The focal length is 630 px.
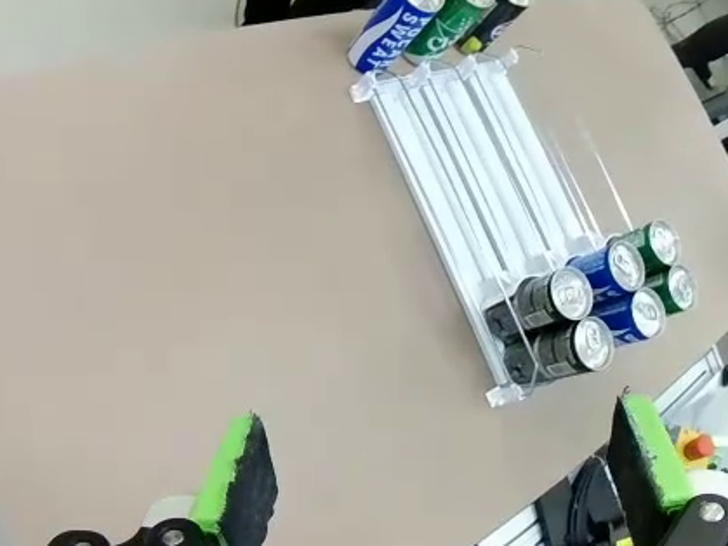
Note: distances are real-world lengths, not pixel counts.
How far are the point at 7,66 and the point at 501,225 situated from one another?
1.319m

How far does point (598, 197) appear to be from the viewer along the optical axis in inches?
31.75

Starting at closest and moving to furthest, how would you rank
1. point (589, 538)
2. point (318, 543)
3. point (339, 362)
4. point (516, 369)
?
1. point (318, 543)
2. point (339, 362)
3. point (516, 369)
4. point (589, 538)

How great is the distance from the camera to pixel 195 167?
22.82 inches

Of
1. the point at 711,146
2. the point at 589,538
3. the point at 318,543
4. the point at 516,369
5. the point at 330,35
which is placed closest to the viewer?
the point at 318,543

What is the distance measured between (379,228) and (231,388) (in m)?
0.224

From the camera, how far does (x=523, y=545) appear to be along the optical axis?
79.0 cm

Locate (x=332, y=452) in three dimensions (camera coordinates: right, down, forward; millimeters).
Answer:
(-30, 166, 567)

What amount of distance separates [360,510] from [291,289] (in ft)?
0.714

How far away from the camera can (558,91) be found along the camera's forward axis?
0.829 metres

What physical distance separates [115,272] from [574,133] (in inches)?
24.22

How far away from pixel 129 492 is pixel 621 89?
86.7 centimetres

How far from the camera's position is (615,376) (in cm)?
73.8

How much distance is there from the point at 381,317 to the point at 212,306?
0.167 m

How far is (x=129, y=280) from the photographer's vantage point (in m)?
0.528

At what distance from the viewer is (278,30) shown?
659 mm

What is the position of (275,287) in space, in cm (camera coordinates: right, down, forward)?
(-8.3, 1.4, 58.4)

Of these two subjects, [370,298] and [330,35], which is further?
[330,35]

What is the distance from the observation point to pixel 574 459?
680mm

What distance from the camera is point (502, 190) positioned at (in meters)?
0.725

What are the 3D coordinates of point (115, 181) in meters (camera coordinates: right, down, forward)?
(-0.228, -0.081, 0.543)

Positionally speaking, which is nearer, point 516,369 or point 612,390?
point 516,369

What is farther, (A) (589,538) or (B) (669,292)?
(A) (589,538)
